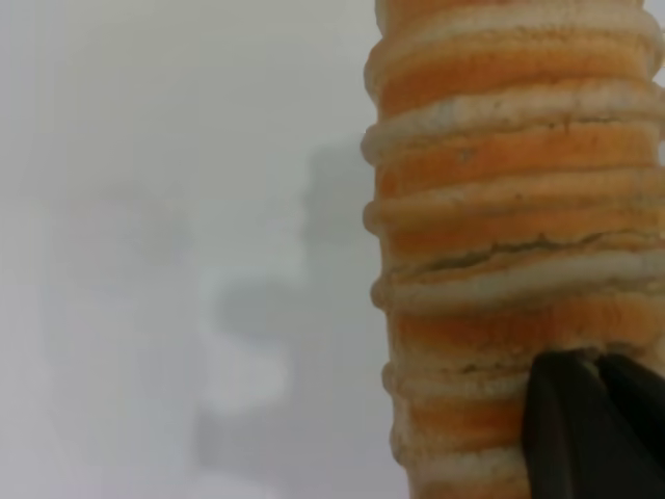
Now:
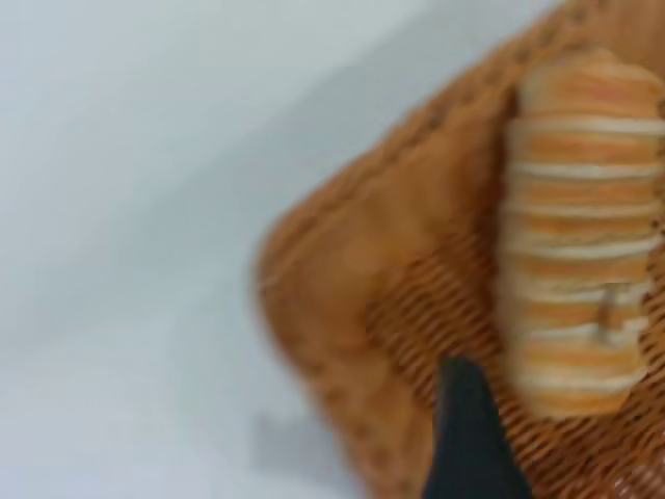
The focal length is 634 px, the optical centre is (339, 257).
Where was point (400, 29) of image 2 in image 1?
out of view
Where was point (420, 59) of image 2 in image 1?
out of view
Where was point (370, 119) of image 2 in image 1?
out of view
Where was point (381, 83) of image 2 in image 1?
out of view
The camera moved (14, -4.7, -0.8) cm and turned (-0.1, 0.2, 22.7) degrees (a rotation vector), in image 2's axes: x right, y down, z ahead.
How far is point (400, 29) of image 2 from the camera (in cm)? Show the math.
Same point in image 1: out of view, so can't triangulate
Estimated depth ≈ 34.2 cm
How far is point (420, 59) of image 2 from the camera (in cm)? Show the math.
Same point in image 1: out of view, so can't triangulate
Estimated depth ≈ 33.9 cm
